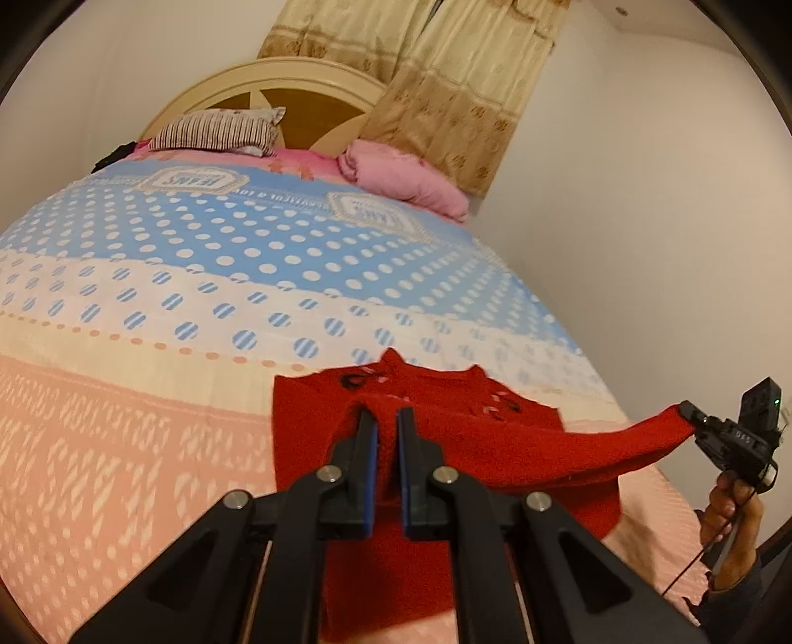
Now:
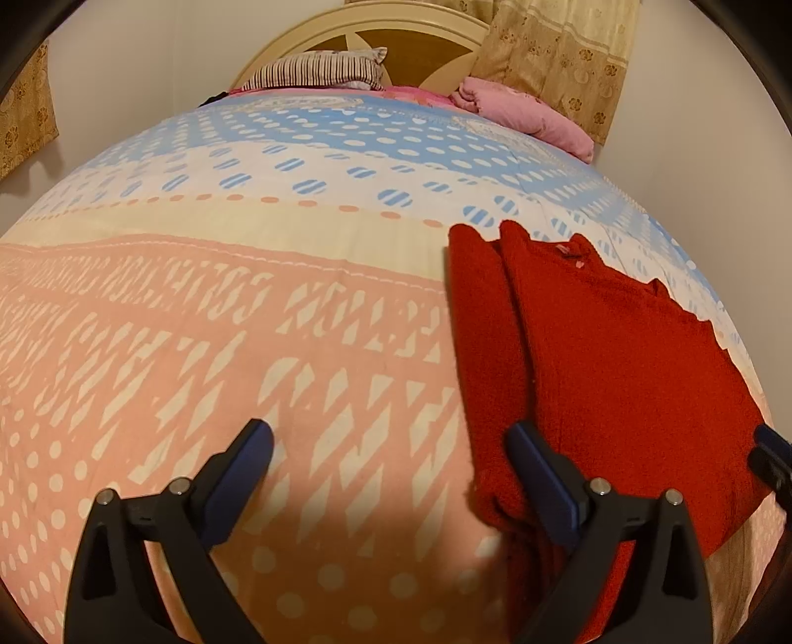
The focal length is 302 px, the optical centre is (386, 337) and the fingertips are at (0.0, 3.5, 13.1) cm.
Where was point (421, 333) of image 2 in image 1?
[254, 454]
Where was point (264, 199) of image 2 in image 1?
[156, 345]
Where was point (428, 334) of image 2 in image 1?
[258, 454]
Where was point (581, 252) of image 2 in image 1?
[388, 367]
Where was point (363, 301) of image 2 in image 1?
[221, 436]
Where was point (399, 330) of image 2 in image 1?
[242, 453]
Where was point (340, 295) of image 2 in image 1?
[208, 433]
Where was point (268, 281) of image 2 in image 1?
[168, 423]
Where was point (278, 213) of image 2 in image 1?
[167, 361]
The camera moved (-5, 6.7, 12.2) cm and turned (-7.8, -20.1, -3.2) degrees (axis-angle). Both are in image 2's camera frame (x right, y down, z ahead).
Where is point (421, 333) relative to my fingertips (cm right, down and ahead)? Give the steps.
Same point in image 1: (254, 454)
Lens distortion: too large to triangulate
Depth ≈ 15.0 cm
Right of the camera = (x − centre x) × depth ÷ focal length = (421 − 386) × 15.0 ÷ 302 = 1.7 cm
Down from the camera = (y − centre y) × depth ÷ focal length = (333 − 337) × 15.0 ÷ 302 = -0.2 cm
From the fingertips = (right, down, depth) − fingertips = (1.7, -0.2, 15.0) − (0.0, 3.5, 13.1) = (1.7, -3.7, 1.9) cm
Between the fingers? no
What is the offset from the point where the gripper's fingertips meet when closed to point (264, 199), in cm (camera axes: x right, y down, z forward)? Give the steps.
Same point in image 1: (156, 345)
Lens distortion: too large to triangulate
Depth ≈ 21.0 cm
Right of the camera ≈ -9.8 cm
Down from the camera ≈ -11.1 cm
From the fingertips = (right, down, depth) − fingertips = (-9.8, -11.1, 21.0) − (0.0, 3.5, 13.1) = (-9.8, -14.6, 7.9) cm
Between the fingers? no
